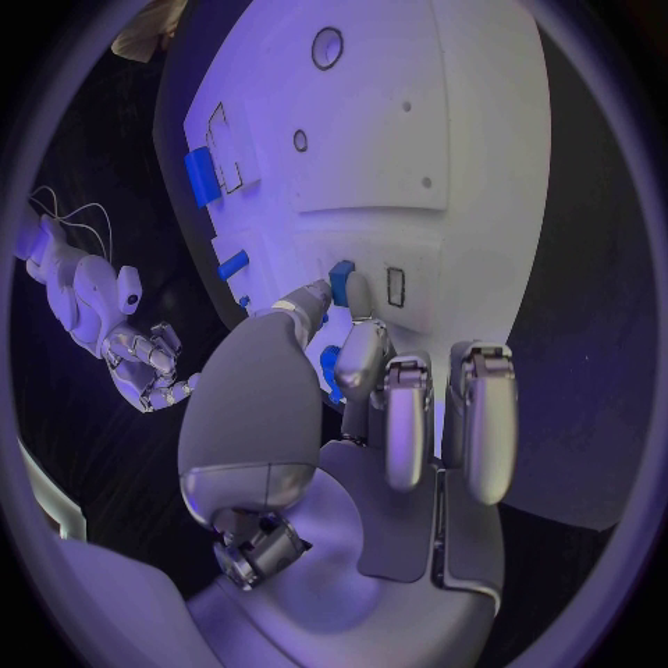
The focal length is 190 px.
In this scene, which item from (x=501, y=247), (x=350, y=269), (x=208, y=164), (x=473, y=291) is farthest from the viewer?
(x=208, y=164)

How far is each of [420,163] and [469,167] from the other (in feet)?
0.080

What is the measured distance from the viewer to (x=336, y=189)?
0.109 metres

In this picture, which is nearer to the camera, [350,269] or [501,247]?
[501,247]

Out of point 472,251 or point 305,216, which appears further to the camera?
point 305,216

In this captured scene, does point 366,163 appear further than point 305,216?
No

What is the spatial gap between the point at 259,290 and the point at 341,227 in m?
0.166

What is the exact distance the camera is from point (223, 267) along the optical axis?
7.81 inches

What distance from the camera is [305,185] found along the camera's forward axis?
121mm

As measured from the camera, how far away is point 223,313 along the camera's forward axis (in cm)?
62.5

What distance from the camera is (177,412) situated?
0.782 m

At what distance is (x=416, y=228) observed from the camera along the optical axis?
0.324 feet

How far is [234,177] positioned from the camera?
0.142 m

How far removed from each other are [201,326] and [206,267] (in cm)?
68.8

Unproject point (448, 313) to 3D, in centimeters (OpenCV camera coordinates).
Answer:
(7.4, -1.1, 11.4)

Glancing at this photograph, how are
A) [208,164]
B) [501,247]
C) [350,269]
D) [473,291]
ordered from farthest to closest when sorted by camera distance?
[208,164]
[350,269]
[473,291]
[501,247]

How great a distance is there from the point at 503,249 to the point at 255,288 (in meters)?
0.277

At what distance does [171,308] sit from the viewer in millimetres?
826

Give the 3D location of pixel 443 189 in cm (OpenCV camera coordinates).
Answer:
(5.1, -5.6, 7.4)

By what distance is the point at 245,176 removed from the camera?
141mm

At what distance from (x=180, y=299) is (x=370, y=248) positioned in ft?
3.833

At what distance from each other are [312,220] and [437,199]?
0.099 metres

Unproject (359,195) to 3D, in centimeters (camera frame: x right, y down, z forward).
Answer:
(1.3, -6.7, 10.2)
